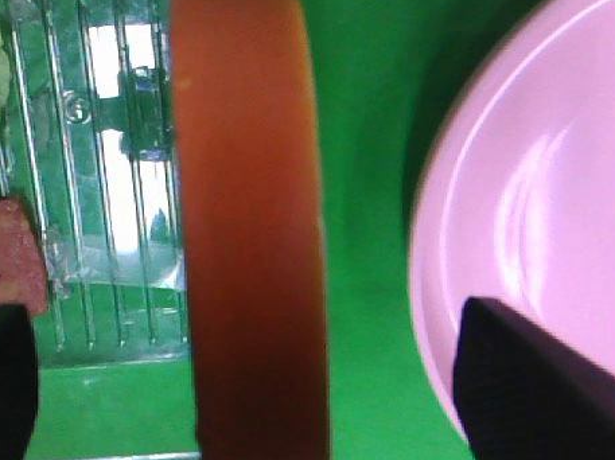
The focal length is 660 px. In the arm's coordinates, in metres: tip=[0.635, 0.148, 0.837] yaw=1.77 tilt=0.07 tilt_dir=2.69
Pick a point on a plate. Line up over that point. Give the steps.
Plate: at (547, 215)
Where the gripper would land: (243, 348)
Gap right in the image ≈ 0.108 m
Gap up in the image ≈ -0.012 m (measured parallel to the ground, though from here the point appears above the landing spot)
Image right, in the arm's axes = (cos(yaw), sin(yaw)) = (cos(1.77), sin(1.77)) = (-0.198, 0.980)
Image up, in the arm's axes = (-sin(yaw), cos(yaw)) = (-0.980, -0.198)
Move = gap right * image right + gap up * image up = 0.108 * (-0.198, 0.980) + (-0.012) * (-0.980, -0.198) = (-0.010, 0.108) m
Goal = tip + move = (0.635, 0.148) + (-0.010, 0.108) = (0.625, 0.256) m
Distance to move = sqrt((-0.010)^2 + 0.108^2) = 0.108 m
Lined up already (within 0.02 m)? 0.108 >= 0.02, so no
